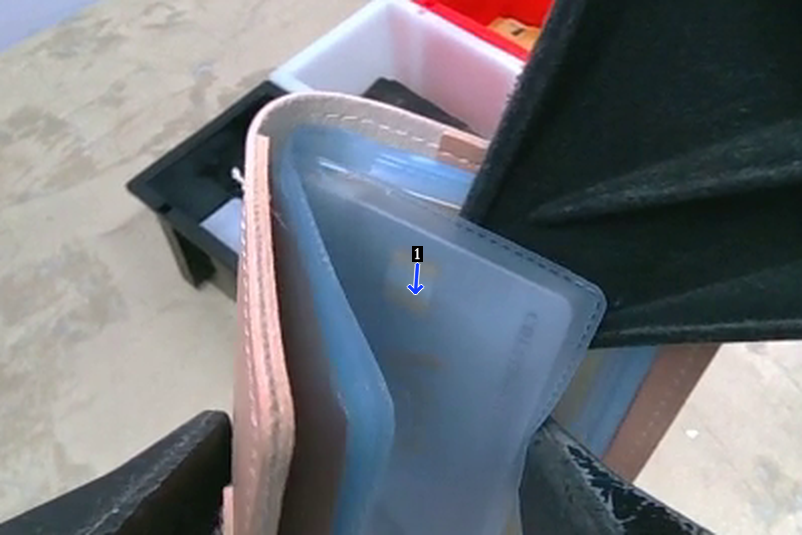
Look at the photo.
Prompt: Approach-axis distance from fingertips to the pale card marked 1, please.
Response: approximately 0.6 centimetres

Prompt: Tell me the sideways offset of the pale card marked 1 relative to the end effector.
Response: 0.7 centimetres to the right

